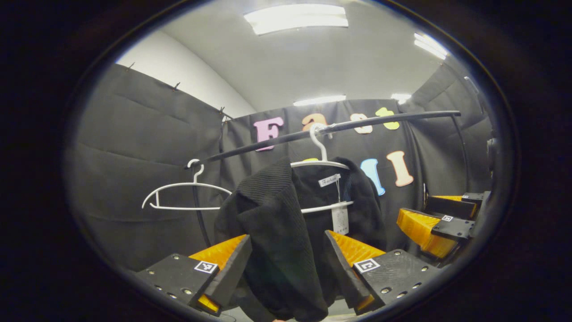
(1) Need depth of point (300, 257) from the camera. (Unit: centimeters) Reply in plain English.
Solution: Estimated at 17.1 centimetres.
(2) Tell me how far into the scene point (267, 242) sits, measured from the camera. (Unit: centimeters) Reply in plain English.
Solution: It's roughly 18.8 centimetres from the lens.
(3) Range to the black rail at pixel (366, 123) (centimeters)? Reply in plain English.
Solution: It's about 28.9 centimetres away.
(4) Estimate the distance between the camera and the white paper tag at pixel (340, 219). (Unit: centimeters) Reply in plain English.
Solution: 29.0 centimetres, roughly.
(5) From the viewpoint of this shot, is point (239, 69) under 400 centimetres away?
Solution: yes
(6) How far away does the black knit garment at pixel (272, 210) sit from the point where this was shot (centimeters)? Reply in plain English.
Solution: Its depth is about 20.2 centimetres.
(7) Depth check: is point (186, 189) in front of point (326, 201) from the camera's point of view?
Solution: no
